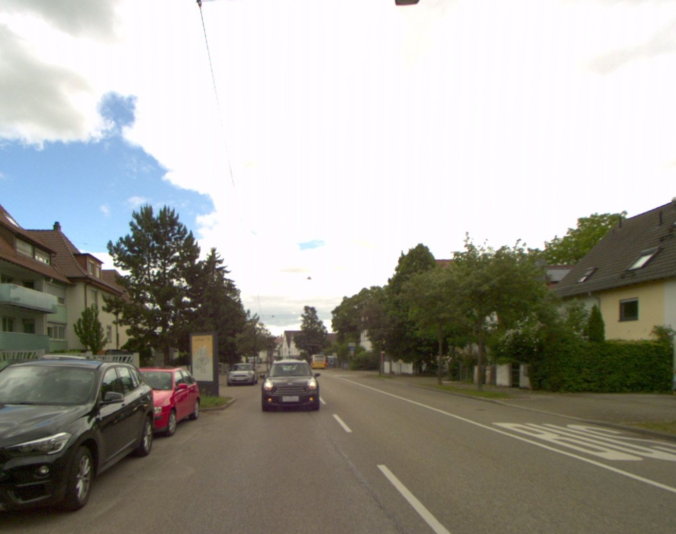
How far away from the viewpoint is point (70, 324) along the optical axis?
32527 millimetres

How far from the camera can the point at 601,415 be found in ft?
44.2

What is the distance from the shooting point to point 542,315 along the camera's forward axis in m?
18.8

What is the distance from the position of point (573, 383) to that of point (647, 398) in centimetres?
297

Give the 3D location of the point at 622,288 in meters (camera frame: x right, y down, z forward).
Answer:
(16.10, 1.55, 28.00)

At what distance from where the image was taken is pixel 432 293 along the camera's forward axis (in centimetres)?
2356

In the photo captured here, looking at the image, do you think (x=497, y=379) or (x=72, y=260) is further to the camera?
(x=72, y=260)

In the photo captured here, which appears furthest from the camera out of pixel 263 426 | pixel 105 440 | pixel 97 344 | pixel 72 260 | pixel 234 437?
pixel 72 260

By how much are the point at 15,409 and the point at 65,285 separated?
31923mm

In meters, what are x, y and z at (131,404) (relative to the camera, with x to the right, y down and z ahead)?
(-3.21, 2.07, 6.22)

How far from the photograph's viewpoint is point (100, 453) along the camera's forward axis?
15.3 feet

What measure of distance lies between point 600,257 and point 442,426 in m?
29.0

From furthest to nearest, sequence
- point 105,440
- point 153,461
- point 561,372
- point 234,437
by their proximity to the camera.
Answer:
point 561,372 → point 234,437 → point 153,461 → point 105,440

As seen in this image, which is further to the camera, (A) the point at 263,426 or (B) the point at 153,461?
(A) the point at 263,426

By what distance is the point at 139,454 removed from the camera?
20.6 feet

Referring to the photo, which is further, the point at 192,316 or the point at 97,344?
the point at 97,344

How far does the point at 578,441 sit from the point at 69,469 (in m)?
9.85

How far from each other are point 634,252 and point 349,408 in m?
24.9

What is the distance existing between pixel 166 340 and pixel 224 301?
29.0 metres

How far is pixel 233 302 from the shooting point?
2355 inches

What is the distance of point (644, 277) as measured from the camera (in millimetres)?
27291

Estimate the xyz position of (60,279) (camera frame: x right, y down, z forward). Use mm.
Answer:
(-20180, 819, 30288)

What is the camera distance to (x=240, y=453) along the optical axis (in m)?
7.36
